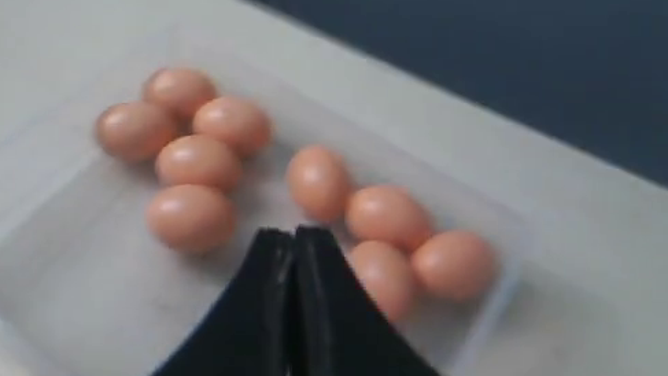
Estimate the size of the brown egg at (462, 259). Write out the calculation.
Physical size ≈ 4.8 cm
Edge pixels: (430, 291), (483, 239)
Size in the image = √((483 − 430)² + (291 − 239)²) = 74 px
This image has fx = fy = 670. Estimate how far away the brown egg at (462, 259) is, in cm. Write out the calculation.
Distance = focal length × physical size / size in the image = 670 × 4.8 / 74 = 43.5 cm
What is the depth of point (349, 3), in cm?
102.7
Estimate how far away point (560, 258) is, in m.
0.478
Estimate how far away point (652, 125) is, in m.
0.849
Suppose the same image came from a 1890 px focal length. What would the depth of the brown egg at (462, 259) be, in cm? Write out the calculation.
Distance = focal length × physical size / size in the image = 1890 × 4.8 / 74 = 122.6 cm
